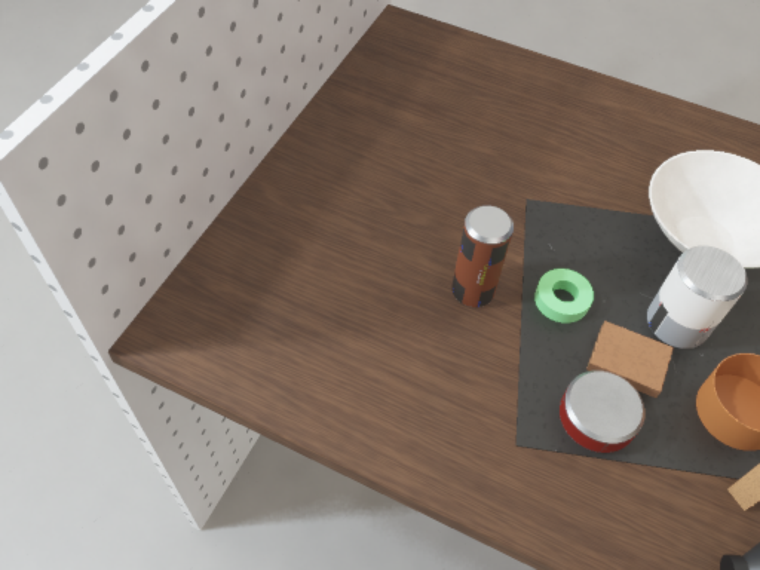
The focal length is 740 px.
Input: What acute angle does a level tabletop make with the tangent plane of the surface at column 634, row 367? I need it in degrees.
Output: 0 deg.
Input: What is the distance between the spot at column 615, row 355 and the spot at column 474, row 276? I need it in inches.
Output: 7 inches.
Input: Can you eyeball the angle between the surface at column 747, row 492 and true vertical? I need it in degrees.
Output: 0 deg.
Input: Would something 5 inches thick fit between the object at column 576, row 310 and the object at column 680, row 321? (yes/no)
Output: No.
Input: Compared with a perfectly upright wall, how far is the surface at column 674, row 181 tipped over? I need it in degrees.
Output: 38 deg.
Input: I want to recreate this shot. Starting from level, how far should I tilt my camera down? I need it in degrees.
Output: 55 deg.
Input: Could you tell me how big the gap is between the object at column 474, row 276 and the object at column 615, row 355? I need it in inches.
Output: 5 inches.
